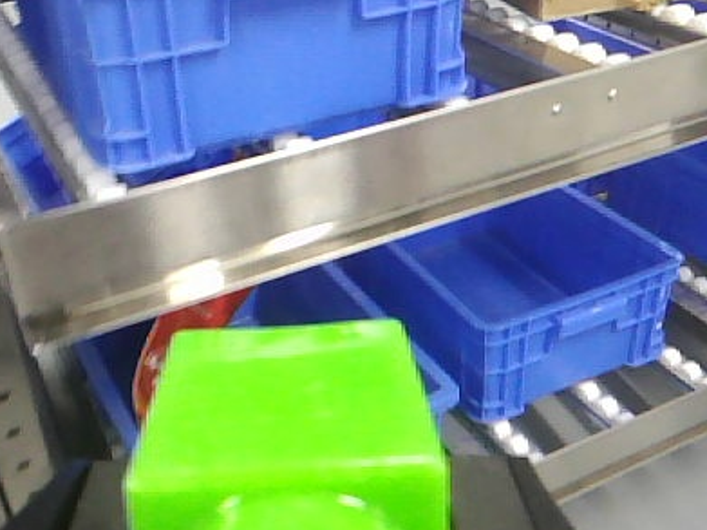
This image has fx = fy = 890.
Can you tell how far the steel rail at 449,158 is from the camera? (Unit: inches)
The camera is 27.6 in from the steel rail at 449,158.

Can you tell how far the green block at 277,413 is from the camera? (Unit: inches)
The camera is 4.0 in from the green block at 277,413.

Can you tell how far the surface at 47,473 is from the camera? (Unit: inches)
The camera is 33.5 in from the surface at 47,473.

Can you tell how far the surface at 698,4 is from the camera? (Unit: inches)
The camera is 39.6 in from the surface at 698,4.

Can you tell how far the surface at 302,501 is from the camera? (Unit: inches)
The camera is 3.6 in from the surface at 302,501.

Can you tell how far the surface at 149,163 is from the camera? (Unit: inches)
The camera is 26.0 in from the surface at 149,163.

